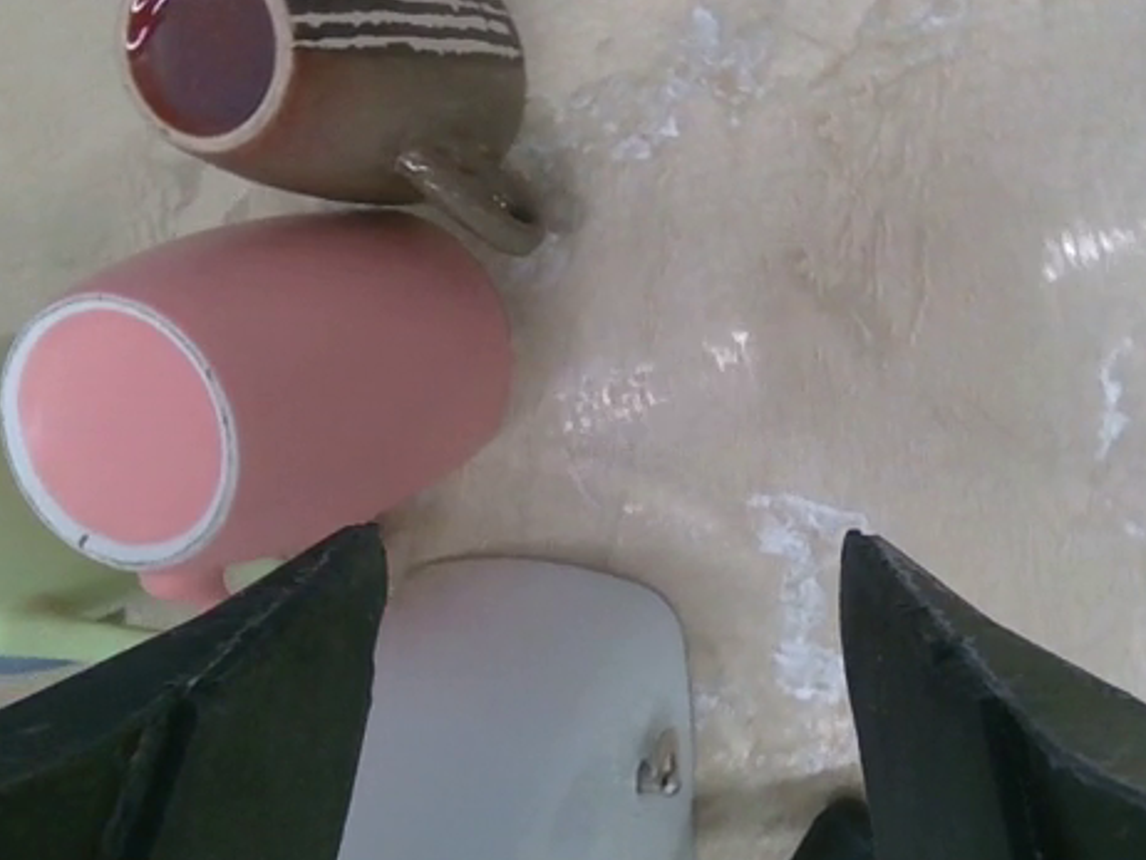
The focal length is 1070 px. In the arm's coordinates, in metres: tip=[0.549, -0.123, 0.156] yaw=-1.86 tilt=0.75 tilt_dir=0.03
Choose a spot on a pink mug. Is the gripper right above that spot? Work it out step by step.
Pink mug: at (261, 385)
Where the gripper would land: (778, 393)
Offset right in the picture ~ -0.087 m
Offset up in the picture ~ 0.013 m
Picture right, in the arm's axes = (cos(yaw), sin(yaw)) = (cos(-1.86), sin(-1.86)) = (-0.285, -0.958)
Picture up, in the arm's axes = (-sin(yaw), cos(yaw)) = (0.958, -0.285)
Move = offset right * picture right + offset up * picture up = -0.087 * (-0.285, -0.958) + 0.013 * (0.958, -0.285) = (0.037, 0.080) m
Goal = tip + move = (0.549, -0.123) + (0.037, 0.080) = (0.586, -0.043) m
Length of the move = sqrt(0.037**2 + 0.080**2) = 0.088 m
Lined up (within 0.02 m)? 0.088 >= 0.02, so no
